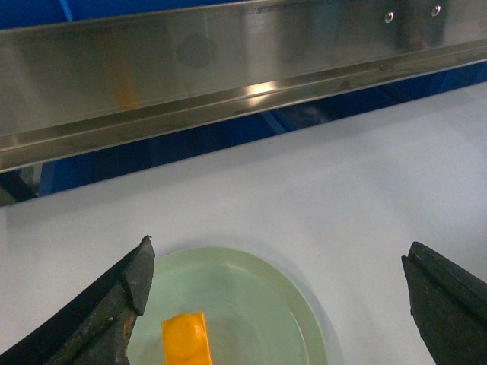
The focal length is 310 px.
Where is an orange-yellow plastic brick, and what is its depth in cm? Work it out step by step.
Location: (186, 338)
Edge pixels: (163, 342), (208, 337)
Size in the image = sqrt((208 - 163)**2 + (342 - 337)**2) = 45 px
Real size ~ 2.8 cm
Depth = focal length * real size / size in the image = 310 * 2.8 / 45 = 19.3 cm
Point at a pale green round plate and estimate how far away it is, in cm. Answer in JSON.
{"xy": [266, 297], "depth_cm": 26.5}
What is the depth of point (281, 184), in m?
0.348
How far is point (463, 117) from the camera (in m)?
0.444
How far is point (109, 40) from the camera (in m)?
0.206
